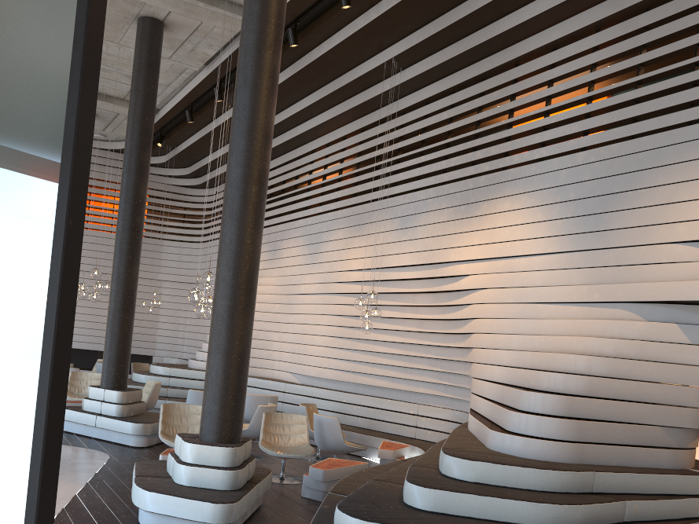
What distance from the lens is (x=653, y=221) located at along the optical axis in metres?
6.56

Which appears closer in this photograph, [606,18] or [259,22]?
[259,22]

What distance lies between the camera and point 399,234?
10.1 meters

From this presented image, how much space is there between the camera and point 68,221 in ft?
4.26

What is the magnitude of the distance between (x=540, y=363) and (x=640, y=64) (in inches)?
121

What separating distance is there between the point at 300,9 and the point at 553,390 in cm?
606

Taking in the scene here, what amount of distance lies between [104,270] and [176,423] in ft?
34.5

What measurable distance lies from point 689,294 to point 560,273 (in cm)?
158

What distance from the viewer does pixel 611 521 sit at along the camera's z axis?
4.91 meters

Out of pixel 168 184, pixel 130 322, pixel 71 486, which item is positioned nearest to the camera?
pixel 71 486

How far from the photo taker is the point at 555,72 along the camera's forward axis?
8080mm

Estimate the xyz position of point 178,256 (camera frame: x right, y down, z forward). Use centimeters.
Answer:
(-445, -14, 1802)

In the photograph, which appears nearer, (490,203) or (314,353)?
(490,203)

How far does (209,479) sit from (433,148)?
5.98 m

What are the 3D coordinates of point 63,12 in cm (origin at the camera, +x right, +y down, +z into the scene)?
(-55, -48, 139)

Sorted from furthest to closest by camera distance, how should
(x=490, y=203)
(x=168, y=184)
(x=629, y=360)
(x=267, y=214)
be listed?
(x=168, y=184) > (x=267, y=214) > (x=490, y=203) > (x=629, y=360)

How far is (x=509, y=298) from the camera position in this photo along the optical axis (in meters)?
7.97

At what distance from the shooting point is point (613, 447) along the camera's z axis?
18.2 feet

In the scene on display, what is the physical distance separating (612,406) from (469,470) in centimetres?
152

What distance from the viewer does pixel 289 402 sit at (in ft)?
39.2

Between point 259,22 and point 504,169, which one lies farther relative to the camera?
point 504,169

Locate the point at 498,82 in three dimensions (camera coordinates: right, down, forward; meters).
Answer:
(1.83, -2.18, 8.91)

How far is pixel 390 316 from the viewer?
1043cm
